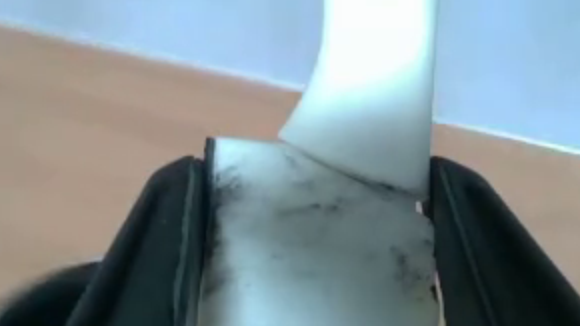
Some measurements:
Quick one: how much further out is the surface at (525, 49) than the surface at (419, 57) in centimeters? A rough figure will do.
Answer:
51 centimeters, approximately.
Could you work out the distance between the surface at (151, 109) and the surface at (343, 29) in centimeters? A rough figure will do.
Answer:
My estimate is 69 centimeters.
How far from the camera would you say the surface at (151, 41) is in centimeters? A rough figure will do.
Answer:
86 centimeters from the camera.
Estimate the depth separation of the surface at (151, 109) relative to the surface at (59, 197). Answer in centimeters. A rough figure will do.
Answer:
Around 11 centimeters, I think.
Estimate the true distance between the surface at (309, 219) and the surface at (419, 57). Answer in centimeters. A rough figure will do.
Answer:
Somewhere around 4 centimeters.
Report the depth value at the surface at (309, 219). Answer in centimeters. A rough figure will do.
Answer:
The camera is 13 centimeters from the surface at (309, 219).
